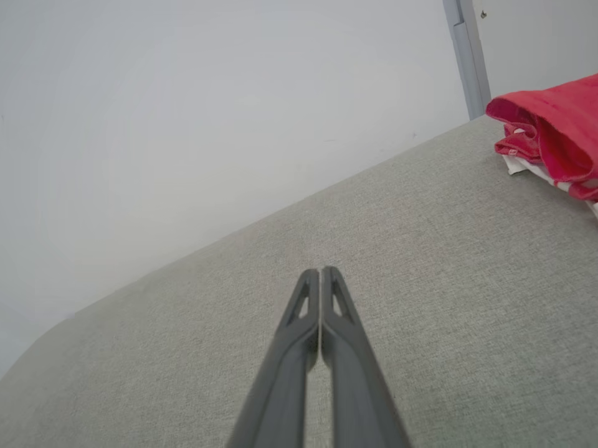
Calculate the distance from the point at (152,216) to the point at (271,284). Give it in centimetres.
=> About 36.0 cm apart.
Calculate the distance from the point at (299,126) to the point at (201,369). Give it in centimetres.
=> About 39.1 cm apart.
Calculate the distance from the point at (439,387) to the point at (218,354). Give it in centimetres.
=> About 17.1 cm apart.
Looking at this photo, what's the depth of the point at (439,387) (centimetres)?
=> That's 15.9 cm.
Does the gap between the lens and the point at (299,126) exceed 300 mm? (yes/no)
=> yes
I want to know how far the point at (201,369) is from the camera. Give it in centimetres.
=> Close to 25.2 cm.
